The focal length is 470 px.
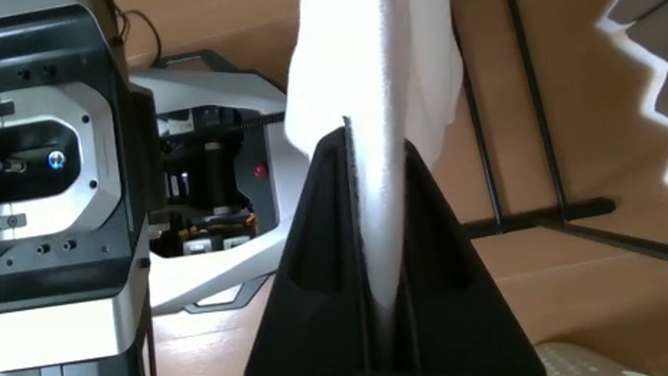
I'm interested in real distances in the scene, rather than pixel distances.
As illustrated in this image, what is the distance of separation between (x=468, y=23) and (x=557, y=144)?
0.383 m

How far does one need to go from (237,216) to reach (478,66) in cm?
71.1

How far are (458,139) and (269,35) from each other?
1.861 feet

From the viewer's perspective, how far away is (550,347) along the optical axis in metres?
1.125

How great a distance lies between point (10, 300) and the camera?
1.388ft

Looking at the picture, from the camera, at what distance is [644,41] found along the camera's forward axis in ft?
3.681

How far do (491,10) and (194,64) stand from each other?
2.491ft

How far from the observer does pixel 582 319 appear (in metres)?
1.171

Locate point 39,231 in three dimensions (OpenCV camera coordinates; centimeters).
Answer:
(-27.2, 4.0, 42.5)

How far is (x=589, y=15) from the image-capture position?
1.137 m

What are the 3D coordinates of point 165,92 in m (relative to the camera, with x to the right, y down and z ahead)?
(-0.375, -0.212, 1.019)

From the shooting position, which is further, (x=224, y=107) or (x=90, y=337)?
(x=224, y=107)

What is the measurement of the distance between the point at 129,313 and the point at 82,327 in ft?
0.130

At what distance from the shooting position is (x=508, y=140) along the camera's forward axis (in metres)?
1.180

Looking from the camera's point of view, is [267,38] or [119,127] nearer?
[119,127]

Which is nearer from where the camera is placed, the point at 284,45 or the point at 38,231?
the point at 38,231

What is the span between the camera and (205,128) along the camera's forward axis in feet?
3.389

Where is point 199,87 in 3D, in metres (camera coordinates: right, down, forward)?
(-0.295, -0.223, 1.011)

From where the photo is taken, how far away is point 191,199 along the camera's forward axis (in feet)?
3.452

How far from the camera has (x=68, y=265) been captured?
439 mm

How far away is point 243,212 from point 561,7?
36.93 inches
